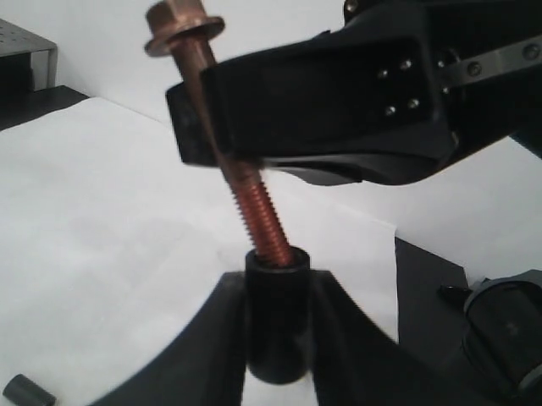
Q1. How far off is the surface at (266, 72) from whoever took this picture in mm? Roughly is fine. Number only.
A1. 103

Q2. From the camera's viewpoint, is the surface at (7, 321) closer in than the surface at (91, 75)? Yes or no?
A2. Yes

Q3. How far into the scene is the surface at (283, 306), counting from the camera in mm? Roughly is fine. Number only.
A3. 103

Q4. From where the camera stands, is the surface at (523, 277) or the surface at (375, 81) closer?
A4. surface at (375, 81)

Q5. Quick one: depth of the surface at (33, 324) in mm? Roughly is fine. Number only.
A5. 361

